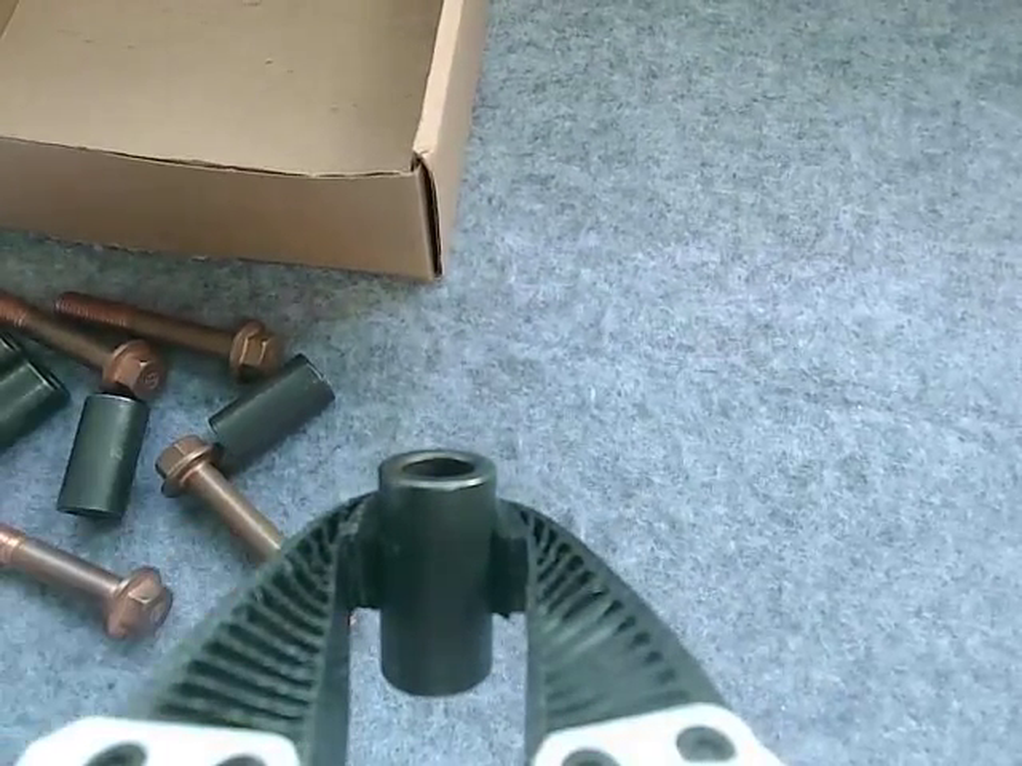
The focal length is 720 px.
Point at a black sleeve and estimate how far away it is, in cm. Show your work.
Position in the image: (433, 584)
Edge pixels: (437, 450), (437, 694)
Size in the image = 694 - 450 = 244 px
True size ≈ 3.8 cm
Depth = focal length · true size / size in the image = 720 · 3.8 / 244 = 11.2 cm
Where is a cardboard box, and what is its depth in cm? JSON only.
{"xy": [238, 192], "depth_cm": 20.0}
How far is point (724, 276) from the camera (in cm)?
25.0
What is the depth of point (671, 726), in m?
0.076
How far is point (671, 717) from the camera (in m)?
0.078
